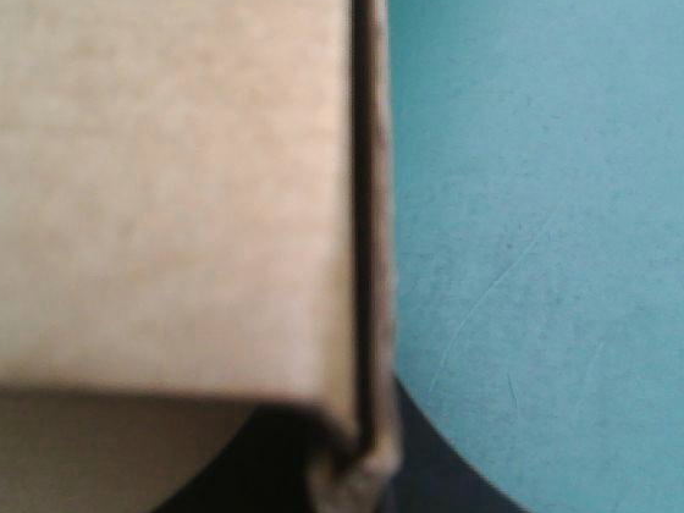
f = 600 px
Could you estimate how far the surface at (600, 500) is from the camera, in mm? 197
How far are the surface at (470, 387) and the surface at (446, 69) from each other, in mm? 133
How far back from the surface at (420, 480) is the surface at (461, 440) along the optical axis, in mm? 131
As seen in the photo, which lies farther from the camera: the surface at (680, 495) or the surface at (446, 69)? surface at (446, 69)
